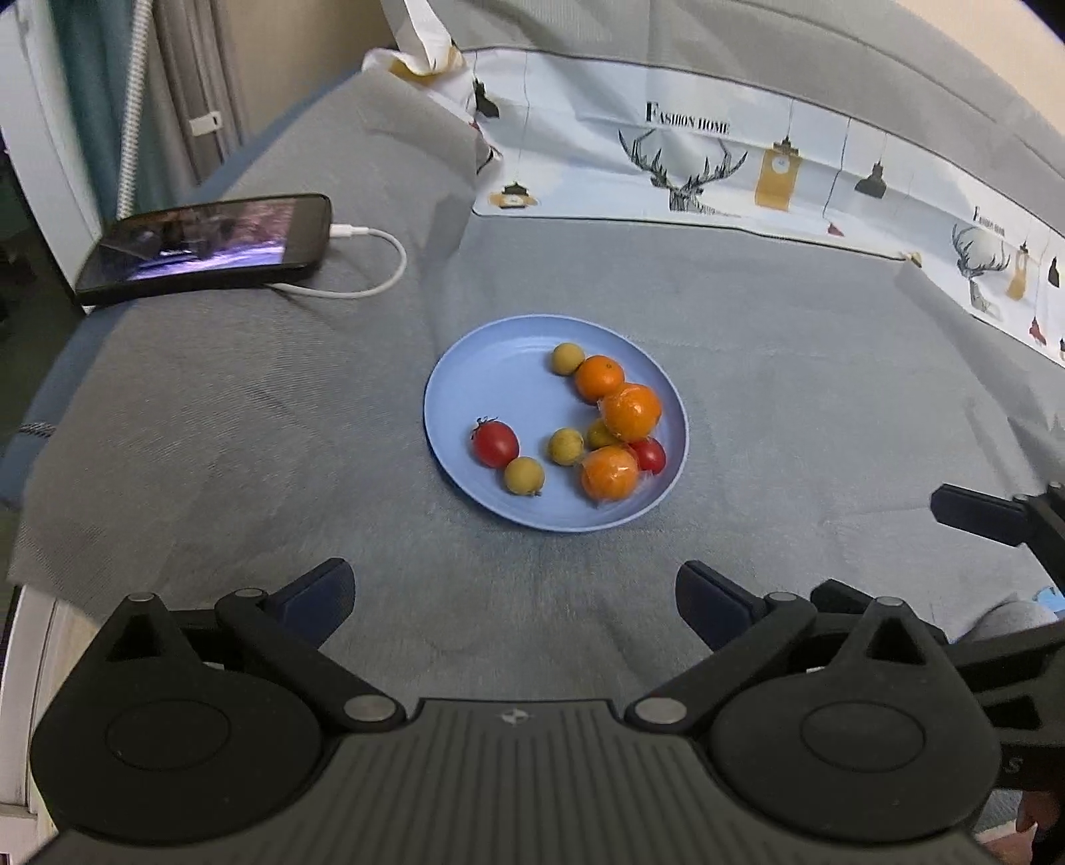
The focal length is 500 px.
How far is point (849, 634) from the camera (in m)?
0.077
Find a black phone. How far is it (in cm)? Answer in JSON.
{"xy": [249, 241], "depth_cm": 22.7}
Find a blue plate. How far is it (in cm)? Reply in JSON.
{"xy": [497, 370], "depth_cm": 39.3}
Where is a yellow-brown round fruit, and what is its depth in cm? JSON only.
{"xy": [523, 476], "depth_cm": 32.7}
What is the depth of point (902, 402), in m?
0.429
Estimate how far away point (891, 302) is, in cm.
51.7
